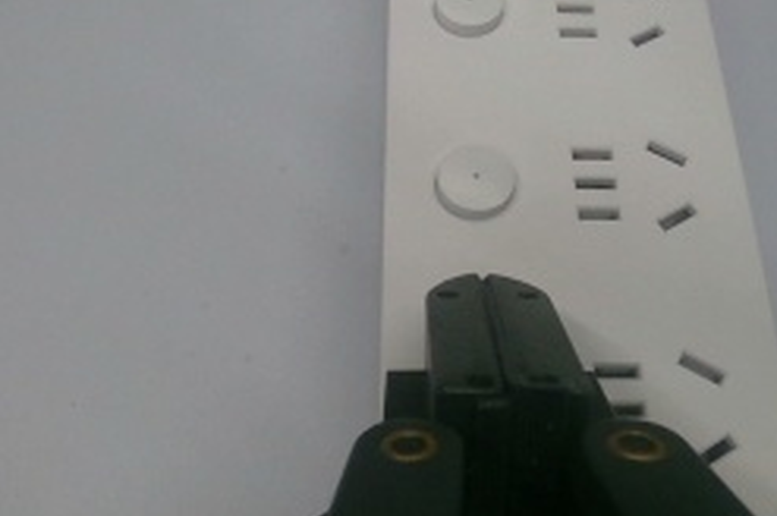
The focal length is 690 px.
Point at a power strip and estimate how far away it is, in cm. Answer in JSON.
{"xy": [564, 171], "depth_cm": 12.6}
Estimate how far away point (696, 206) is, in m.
0.123
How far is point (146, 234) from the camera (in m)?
0.154
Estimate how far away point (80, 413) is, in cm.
13.8
